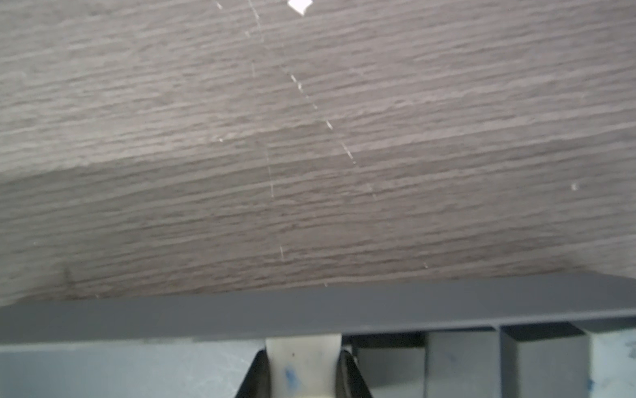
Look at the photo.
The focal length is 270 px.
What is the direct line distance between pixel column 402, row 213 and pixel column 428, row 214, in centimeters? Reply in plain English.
A string stretched from pixel column 402, row 213 to pixel column 428, row 214 would measure 1.0 cm.
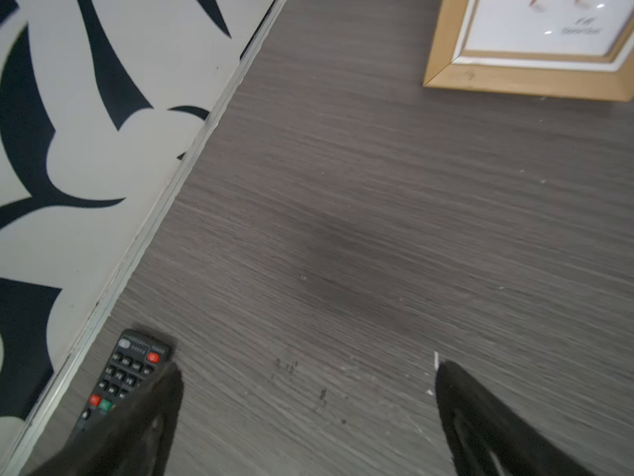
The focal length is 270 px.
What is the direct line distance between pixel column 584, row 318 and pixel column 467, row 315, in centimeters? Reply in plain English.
A string stretched from pixel column 584, row 318 to pixel column 467, row 315 would measure 6.6 cm.
